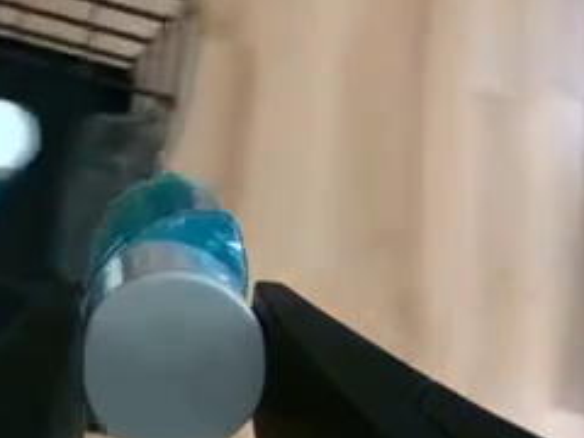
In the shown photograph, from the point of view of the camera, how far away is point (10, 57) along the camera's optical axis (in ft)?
1.113

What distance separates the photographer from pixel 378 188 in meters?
0.425

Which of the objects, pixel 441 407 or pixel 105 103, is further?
pixel 105 103

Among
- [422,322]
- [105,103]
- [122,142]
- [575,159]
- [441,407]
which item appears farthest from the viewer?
[575,159]

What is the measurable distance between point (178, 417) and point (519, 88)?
1.355 feet

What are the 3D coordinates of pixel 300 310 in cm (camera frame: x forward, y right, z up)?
(9.9, 0.1, -1.1)

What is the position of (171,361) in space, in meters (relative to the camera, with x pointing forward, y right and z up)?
(0.096, -0.015, -0.017)

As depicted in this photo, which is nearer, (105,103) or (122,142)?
(122,142)

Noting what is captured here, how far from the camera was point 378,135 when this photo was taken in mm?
430

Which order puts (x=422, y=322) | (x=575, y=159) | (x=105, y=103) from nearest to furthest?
(x=105, y=103)
(x=422, y=322)
(x=575, y=159)

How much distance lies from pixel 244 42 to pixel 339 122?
64 millimetres

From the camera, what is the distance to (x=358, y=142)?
16.70 inches

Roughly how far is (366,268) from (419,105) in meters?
0.095

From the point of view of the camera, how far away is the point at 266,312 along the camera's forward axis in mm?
97

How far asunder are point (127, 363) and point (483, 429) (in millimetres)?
42

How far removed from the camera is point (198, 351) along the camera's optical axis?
9.7cm

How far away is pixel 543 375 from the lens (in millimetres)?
452

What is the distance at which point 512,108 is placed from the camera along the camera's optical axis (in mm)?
471

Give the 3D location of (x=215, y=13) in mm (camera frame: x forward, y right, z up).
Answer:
(398, -39, 103)

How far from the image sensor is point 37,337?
0.276 feet

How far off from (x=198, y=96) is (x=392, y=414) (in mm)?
327

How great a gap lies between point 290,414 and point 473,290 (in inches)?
14.35
